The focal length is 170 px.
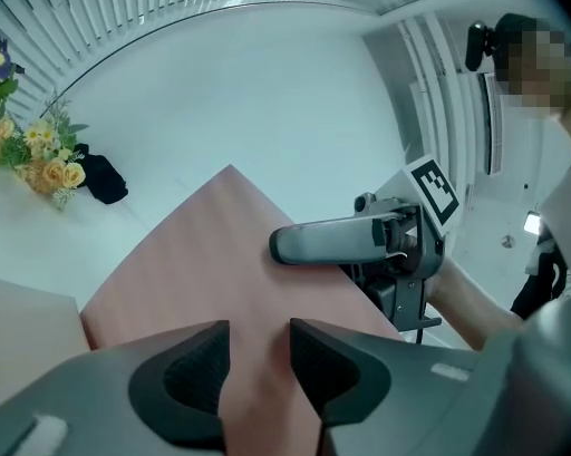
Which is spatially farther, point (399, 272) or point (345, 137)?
point (345, 137)

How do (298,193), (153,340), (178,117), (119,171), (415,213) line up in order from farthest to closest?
(298,193) → (178,117) → (119,171) → (415,213) → (153,340)

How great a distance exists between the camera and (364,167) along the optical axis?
109.0 centimetres

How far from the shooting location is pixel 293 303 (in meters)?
0.115

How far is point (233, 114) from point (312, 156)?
1.408ft

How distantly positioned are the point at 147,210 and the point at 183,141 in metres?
0.276

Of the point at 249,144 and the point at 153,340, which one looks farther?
the point at 249,144

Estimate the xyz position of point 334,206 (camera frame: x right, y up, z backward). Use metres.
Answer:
(0.290, 0.127, -0.996)

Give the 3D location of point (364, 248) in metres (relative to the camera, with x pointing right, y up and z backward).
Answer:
(0.053, -0.013, -0.108)

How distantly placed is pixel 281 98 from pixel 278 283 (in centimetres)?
82.0

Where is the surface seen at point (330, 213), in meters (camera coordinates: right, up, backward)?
(0.268, 0.087, -0.991)

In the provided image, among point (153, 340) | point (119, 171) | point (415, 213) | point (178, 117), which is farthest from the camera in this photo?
point (178, 117)

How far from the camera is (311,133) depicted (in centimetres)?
78.8

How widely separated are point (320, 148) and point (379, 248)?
85.9cm

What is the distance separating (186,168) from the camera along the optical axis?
52.2cm

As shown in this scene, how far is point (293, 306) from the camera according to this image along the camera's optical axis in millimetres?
114

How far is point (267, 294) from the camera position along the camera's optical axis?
0.380ft

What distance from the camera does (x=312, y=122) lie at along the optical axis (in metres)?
0.777

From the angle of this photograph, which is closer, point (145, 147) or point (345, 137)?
point (145, 147)

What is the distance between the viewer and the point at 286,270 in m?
0.123

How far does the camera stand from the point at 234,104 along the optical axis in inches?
21.80

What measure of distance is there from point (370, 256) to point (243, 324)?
0.327ft
